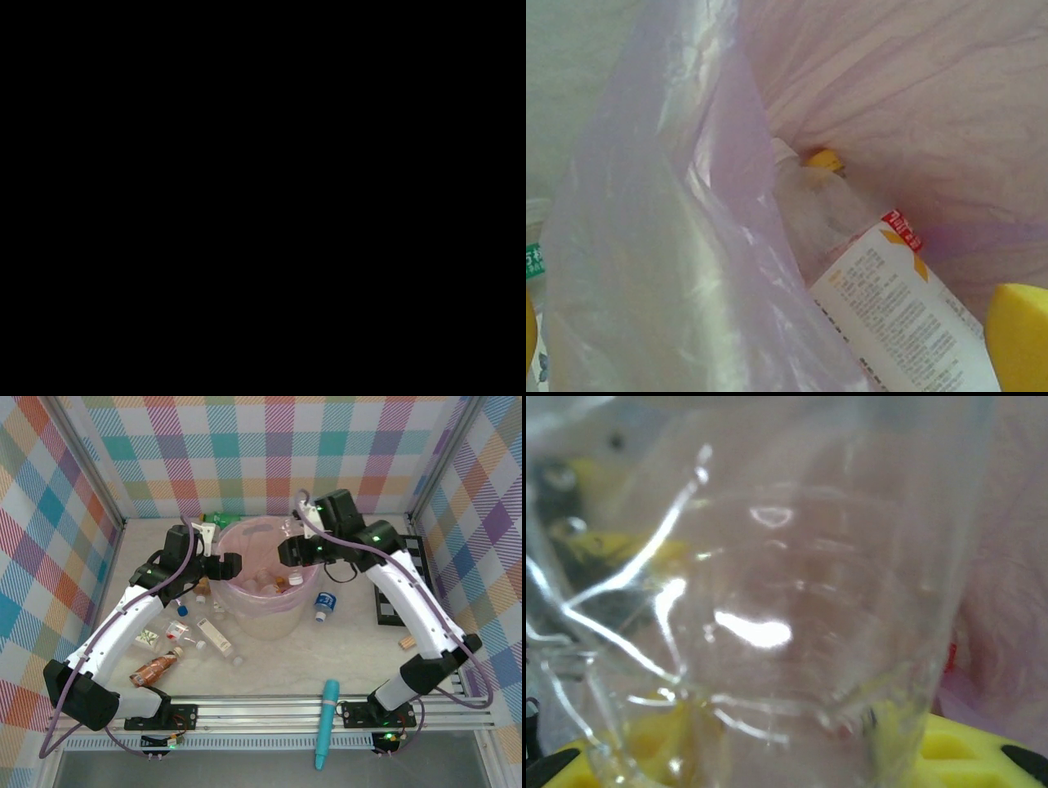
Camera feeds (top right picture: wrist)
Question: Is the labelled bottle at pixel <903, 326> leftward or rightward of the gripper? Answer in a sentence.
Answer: That's right.

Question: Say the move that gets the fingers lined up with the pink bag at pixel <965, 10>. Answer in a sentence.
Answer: Move the gripper 3.8 inches right and 0.8 inches up.

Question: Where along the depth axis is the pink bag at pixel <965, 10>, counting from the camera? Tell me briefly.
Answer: Somewhere near 9.0 inches.

